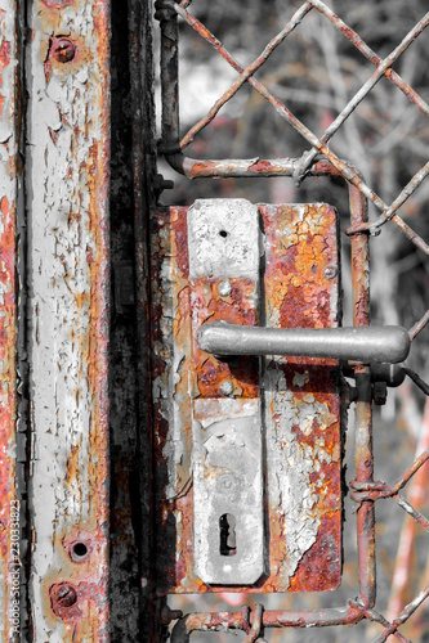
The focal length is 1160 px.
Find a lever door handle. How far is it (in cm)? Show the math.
Location: (307, 342)
Endpoints: (199, 337), (407, 345)
Span in the image = √((407 - 199)² + (345 - 337)²) = 208 px
Real span ≈ 11.4 cm
Depth = focal length × real span / span in the image = 1160 × 11.4 / 208 = 63.6 cm
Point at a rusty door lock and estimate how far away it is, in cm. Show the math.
Location: (253, 396)
Endpoints: (249, 589), (253, 207)
Span in the image = √((253 - 249)² + (589 - 207)²) = 382 px
Real span ≈ 22.2 cm
Depth = focal length × real span / span in the image = 1160 × 22.2 / 382 = 67.4 cm
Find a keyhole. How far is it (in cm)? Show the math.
Location: (227, 534)
Endpoints: (227, 513), (228, 554)
Span in the image = √((228 - 227)² + (554 - 513)²) = 41 px
Real span ≈ 2.4 cm
Depth = focal length × real span / span in the image = 1160 × 2.4 / 41 = 67.9 cm
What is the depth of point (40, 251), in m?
0.62
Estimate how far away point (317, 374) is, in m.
0.68
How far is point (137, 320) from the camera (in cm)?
66.7
